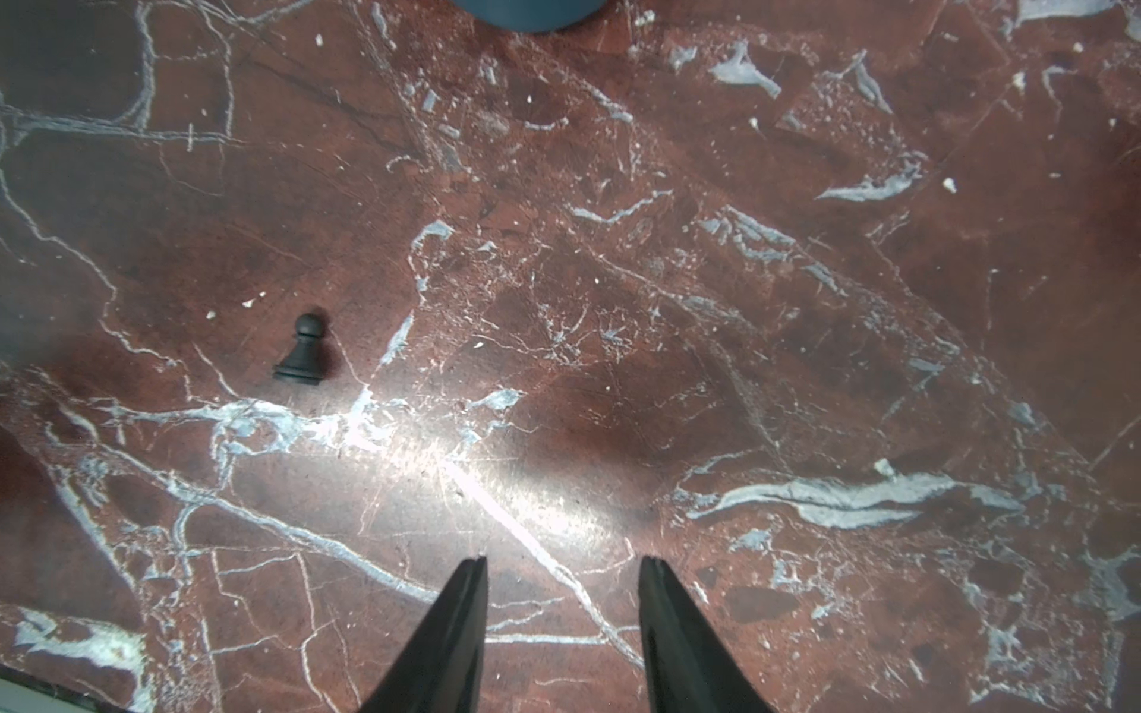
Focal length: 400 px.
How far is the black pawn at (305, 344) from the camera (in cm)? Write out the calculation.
Real size ≈ 2.5 cm
Opposite edges: (296, 381), (315, 311)
Size in pixels = √((315 − 296)² + (381 − 311)²) = 73 px
Depth = focal length × real size ÷ size in pixels = 400 × 2.5 ÷ 73 = 13.7 cm
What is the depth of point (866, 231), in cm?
14.9
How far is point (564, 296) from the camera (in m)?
0.152
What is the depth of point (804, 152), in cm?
14.6
